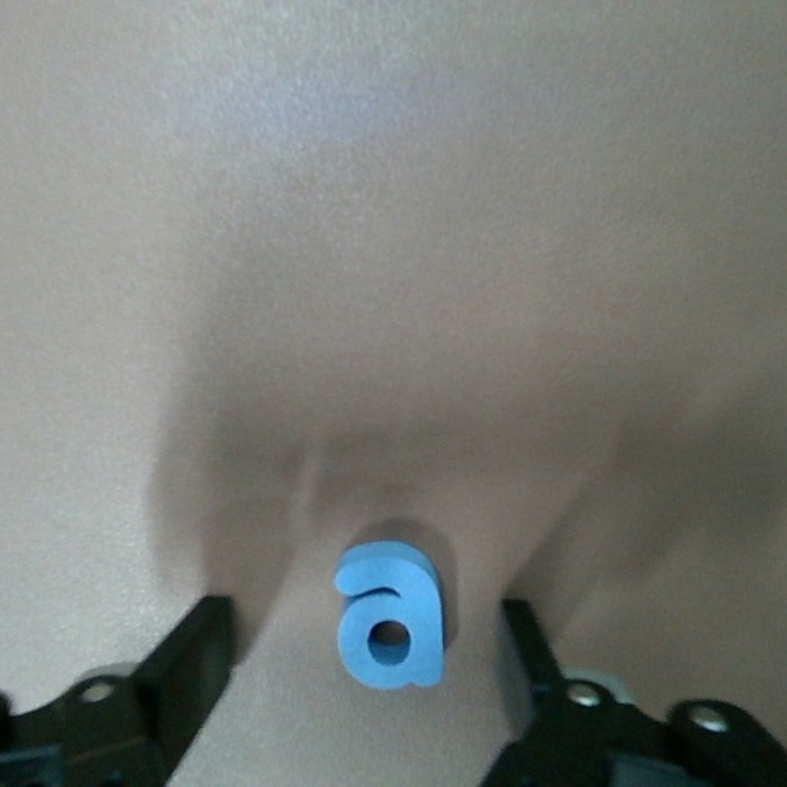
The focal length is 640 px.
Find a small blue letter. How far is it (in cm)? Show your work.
Position in the image: (389, 635)
Opposite edges: (385, 541), (393, 687)
Size in pixels = √((393 − 385)² + (687 − 541)²) = 146 px
True size ≈ 3.3 cm
Distance from the camera = focal length × true size / size in pixels = 640 × 3.3 / 146 = 14.5 cm
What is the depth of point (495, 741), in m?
0.15
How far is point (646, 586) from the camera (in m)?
0.14
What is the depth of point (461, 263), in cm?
13.1
